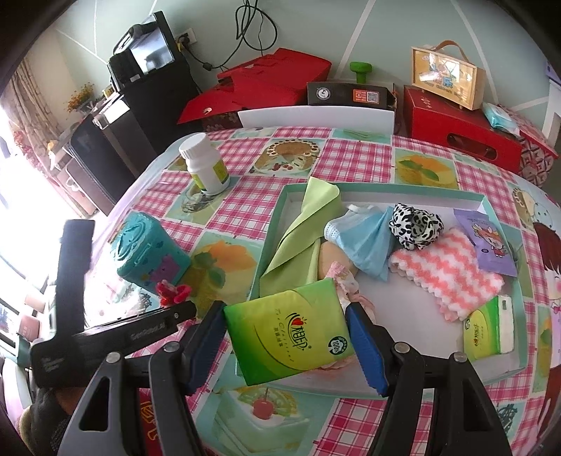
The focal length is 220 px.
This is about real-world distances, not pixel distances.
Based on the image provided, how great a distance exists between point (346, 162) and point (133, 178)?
81.5 cm

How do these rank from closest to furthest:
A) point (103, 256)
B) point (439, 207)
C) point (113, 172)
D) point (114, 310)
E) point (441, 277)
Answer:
point (441, 277)
point (439, 207)
point (114, 310)
point (103, 256)
point (113, 172)

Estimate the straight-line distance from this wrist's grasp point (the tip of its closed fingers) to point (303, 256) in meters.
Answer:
0.099

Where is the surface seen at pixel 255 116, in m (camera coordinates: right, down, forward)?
(-0.079, -0.349, 0.498)

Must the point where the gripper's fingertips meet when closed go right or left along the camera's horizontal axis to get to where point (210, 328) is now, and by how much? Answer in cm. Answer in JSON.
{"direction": "left", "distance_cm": 3.5}

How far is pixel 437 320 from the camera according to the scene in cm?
16.2

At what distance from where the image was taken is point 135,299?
10.50 inches

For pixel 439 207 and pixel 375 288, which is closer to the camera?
pixel 375 288

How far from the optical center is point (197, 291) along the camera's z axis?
0.250m

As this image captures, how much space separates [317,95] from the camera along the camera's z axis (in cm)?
39.0

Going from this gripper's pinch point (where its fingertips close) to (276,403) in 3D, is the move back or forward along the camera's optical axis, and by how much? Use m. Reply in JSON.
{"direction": "forward", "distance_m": 0.031}

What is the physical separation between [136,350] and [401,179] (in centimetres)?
36.2

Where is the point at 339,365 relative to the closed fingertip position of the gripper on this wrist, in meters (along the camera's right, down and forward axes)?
(0.044, 0.060, 0.025)

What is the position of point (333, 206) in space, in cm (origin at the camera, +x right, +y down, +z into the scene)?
(5.4, -4.5, 23.0)

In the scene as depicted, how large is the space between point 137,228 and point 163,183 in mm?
268

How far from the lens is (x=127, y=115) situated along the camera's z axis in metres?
0.652

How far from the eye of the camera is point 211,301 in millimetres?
238

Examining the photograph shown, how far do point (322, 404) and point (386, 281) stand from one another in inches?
5.28

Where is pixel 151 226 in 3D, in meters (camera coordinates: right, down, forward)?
(-0.149, -0.023, 0.209)

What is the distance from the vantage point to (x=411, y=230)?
162mm

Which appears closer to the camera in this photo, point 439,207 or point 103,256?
point 439,207

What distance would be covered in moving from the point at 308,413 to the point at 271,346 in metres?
0.111

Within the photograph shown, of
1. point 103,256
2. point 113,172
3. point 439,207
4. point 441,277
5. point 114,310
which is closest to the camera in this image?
point 441,277

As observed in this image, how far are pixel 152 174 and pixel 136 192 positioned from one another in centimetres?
6.5

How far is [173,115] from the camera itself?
0.631 m

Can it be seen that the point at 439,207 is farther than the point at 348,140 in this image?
No

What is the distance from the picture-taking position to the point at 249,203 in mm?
317
